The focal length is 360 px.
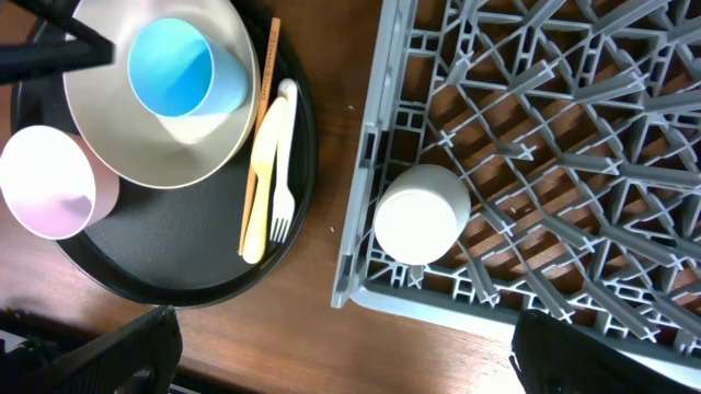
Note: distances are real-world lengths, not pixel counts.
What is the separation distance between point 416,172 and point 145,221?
1.051 feet

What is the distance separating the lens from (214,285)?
40.0 cm

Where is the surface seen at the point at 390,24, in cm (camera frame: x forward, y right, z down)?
(23.0, 2.8, -11.1)

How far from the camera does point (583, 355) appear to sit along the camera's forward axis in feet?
0.227

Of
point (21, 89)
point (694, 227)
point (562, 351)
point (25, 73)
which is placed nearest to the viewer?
point (562, 351)

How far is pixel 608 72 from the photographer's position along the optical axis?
0.285m

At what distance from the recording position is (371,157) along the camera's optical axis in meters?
0.263

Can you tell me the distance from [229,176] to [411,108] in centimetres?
20.0

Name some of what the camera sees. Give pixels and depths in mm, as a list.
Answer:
- grey dishwasher rack [460, 306]: 333 mm
- cream cup [422, 215]: 238 mm

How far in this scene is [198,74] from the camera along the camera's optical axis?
315 mm

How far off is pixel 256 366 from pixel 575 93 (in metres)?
0.426

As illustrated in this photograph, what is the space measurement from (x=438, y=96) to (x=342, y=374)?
310mm

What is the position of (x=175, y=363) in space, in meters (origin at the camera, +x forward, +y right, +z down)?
(0.093, -0.045, 0.045)

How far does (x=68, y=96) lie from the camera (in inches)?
13.70

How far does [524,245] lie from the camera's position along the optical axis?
32.7 centimetres

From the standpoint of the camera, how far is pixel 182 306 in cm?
39.4

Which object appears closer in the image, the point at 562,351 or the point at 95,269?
the point at 562,351

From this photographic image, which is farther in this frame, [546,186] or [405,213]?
[546,186]
